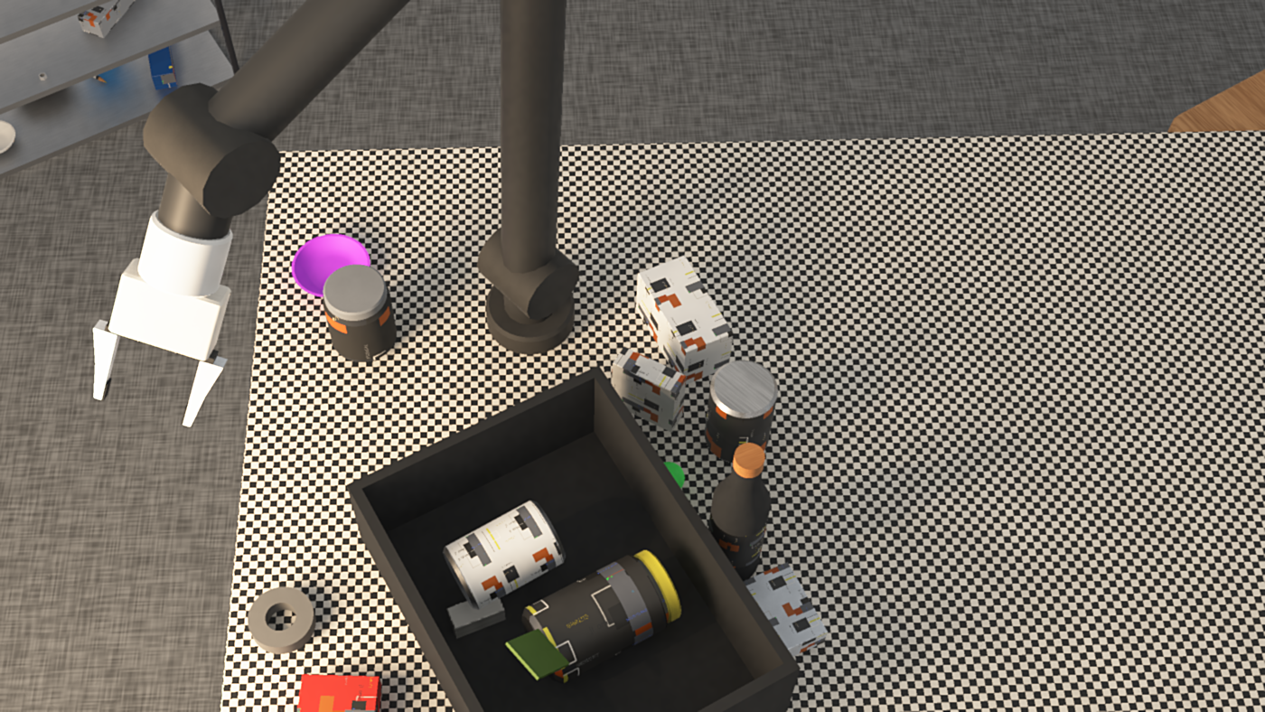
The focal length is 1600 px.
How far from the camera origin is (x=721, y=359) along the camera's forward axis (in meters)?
1.859

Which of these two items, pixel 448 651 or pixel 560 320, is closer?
pixel 448 651

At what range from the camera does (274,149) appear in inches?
53.33

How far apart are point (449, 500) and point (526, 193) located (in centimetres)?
35.7

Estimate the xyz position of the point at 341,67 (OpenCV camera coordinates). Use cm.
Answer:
(-24.6, -24.4, 134.9)

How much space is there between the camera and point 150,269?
1.381m

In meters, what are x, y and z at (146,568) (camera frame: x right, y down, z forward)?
(-0.803, 0.352, 2.639)

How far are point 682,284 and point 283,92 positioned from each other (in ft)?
2.113

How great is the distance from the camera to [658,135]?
3.167 metres

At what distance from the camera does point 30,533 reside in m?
2.668

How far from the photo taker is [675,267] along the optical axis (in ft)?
6.129

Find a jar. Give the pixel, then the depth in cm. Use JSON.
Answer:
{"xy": [605, 613], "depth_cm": 161.9}

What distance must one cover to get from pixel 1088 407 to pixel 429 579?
30.96 inches

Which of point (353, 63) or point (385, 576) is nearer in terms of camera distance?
point (385, 576)

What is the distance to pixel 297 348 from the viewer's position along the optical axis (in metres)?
1.883

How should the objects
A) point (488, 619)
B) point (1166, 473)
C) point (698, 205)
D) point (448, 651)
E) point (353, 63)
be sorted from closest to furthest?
point (448, 651) → point (488, 619) → point (1166, 473) → point (698, 205) → point (353, 63)

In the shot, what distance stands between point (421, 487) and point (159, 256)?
449 mm

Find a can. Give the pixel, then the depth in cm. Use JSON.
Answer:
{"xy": [739, 407], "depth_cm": 172.6}

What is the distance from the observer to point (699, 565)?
1.675 meters
